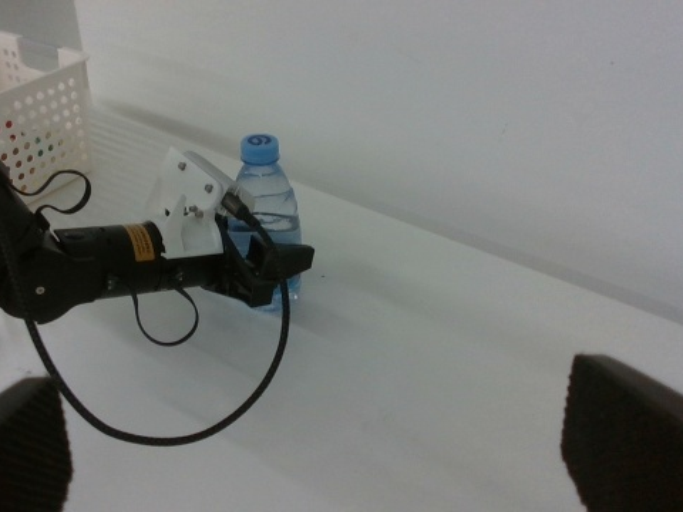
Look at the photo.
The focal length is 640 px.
> Measured only along the gripper's pointing direction, how far away from the fingertips is the bottle?
Approx. 16.4 inches.
> Does the end effector have to travel left to line up with the bottle?
Yes.
